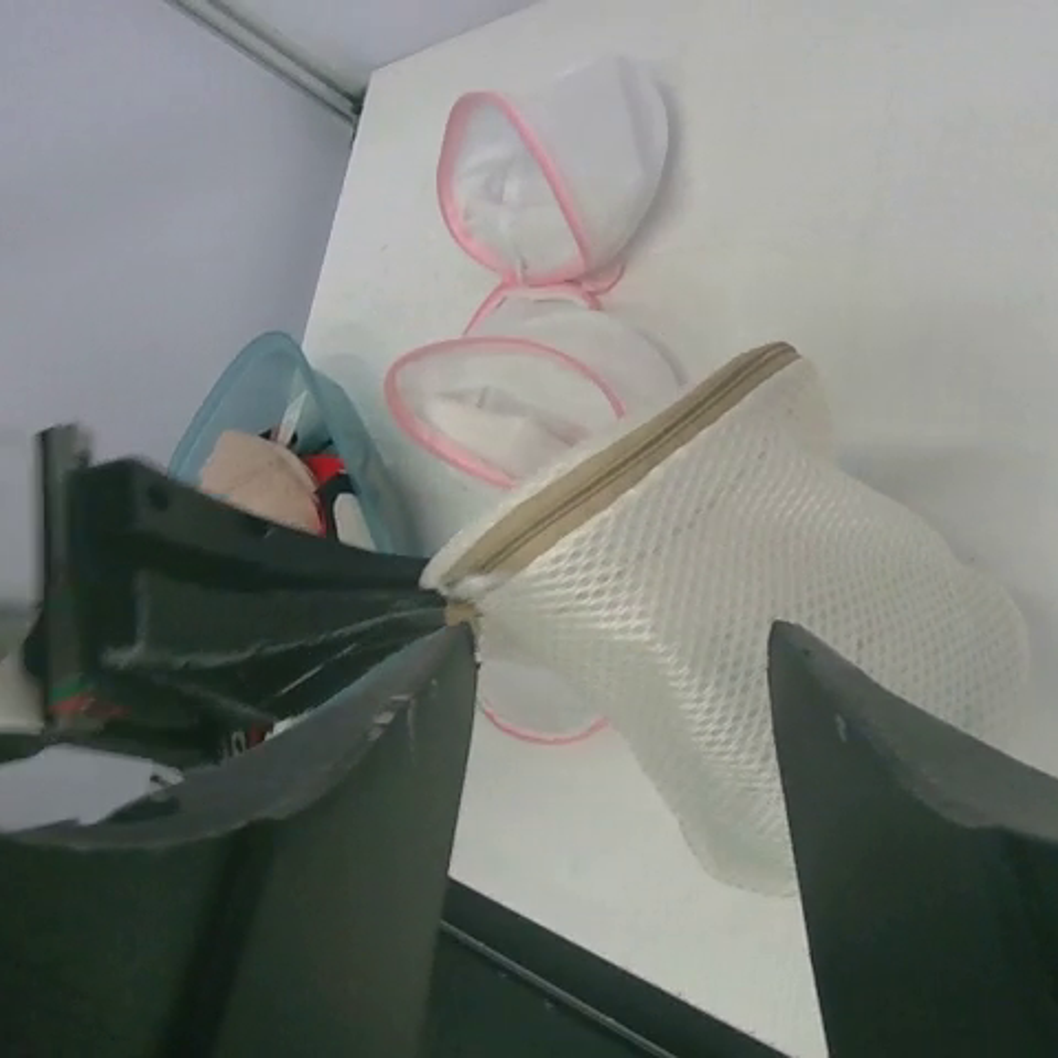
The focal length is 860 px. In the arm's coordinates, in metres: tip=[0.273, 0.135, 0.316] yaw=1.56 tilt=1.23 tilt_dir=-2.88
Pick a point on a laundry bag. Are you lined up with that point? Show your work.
Laundry bag: at (638, 571)
Spot straight below the gripper: (1033, 718)
Error right in the picture ~ -0.049 m
Error up in the picture ~ 0.032 m
Picture right, in the arm's axes = (cos(yaw), sin(yaw)) = (cos(1.56), sin(1.56)) = (0.011, 1.000)
Picture up, in the arm's axes = (-sin(yaw), cos(yaw)) = (-1.000, 0.011)
Move = error right * picture right + error up * picture up = -0.049 * (0.011, 1.000) + 0.032 * (-1.000, 0.011) = (-0.033, -0.049) m
Target = tip + move = (0.273, 0.135) + (-0.033, -0.049) = (0.240, 0.086) m
Length of the move = sqrt((-0.033)**2 + (-0.049)**2) = 0.059 m
Lined up (within 0.02 m)? 0.059 >= 0.02, so no
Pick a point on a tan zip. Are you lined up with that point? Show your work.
Tan zip: at (613, 472)
Spot straight below the gripper: (1033, 718)
Error right in the picture ~ -0.047 m
Error up in the picture ~ 0.057 m
Picture right, in the arm's axes = (cos(yaw), sin(yaw)) = (cos(1.56), sin(1.56)) = (0.011, 1.000)
Picture up, in the arm's axes = (-sin(yaw), cos(yaw)) = (-1.000, 0.011)
Move = error right * picture right + error up * picture up = -0.047 * (0.011, 1.000) + 0.057 * (-1.000, 0.011) = (-0.058, -0.046) m
Target = tip + move = (0.273, 0.135) + (-0.058, -0.046) = (0.215, 0.089) m
Length of the move = sqrt((-0.058)**2 + (-0.046)**2) = 0.074 m
Lined up (within 0.02 m)? 0.074 >= 0.02, so no
